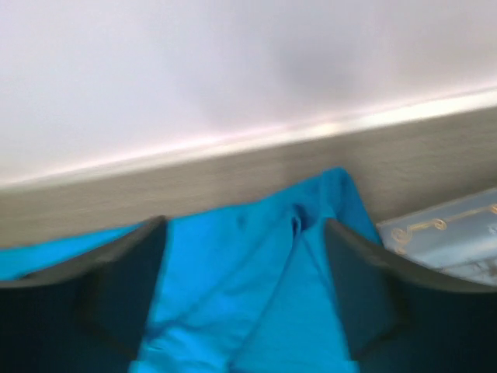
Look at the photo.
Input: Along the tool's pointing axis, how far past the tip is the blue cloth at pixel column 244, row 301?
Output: 1.7 cm.
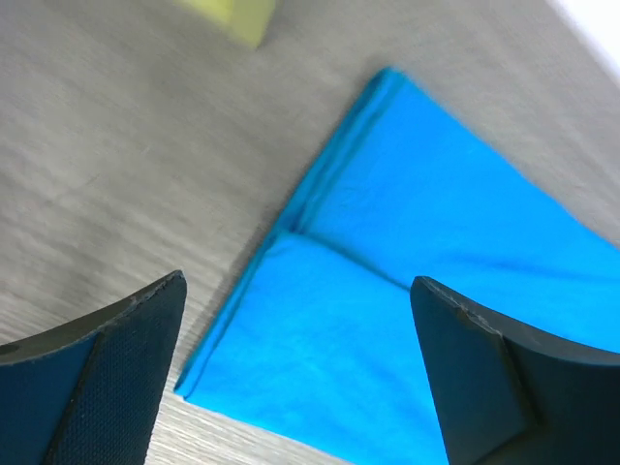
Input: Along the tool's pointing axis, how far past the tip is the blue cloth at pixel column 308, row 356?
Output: 0.7 cm.
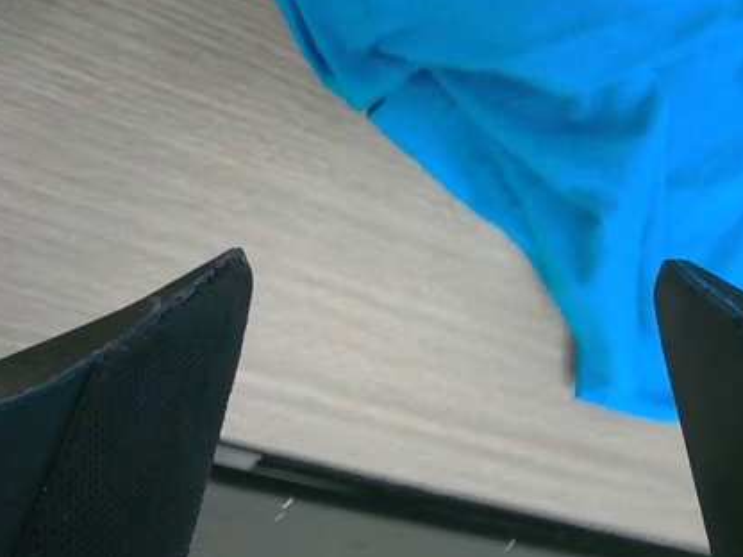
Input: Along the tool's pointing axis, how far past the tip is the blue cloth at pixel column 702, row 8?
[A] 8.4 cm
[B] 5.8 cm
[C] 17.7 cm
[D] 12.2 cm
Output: D
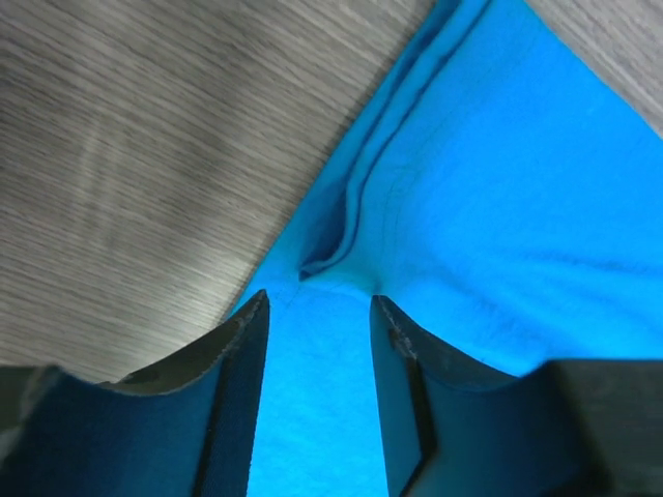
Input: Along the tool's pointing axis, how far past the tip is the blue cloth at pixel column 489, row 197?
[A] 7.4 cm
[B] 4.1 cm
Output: B
